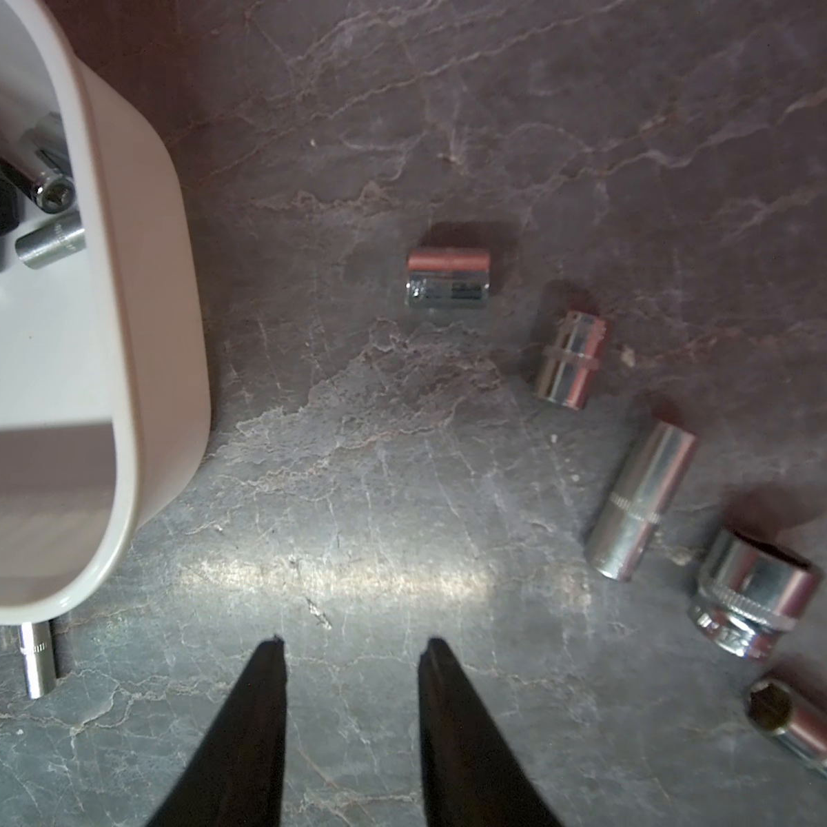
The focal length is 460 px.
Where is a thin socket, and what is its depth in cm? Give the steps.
Pixel: (650, 477)
Endpoints: (601, 573), (676, 426)
Size in the image = sqrt((676 - 601)^2 + (573 - 426)^2) = 165 px
Actual size: about 4.7 cm
Distance from the camera = focal length * actual size / size in the image = 460 * 4.7 / 165 = 13.1 cm
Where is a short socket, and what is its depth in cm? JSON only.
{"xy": [760, 584], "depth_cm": 12.9}
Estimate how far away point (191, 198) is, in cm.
17.0
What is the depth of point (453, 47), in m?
0.145
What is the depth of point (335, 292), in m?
0.164
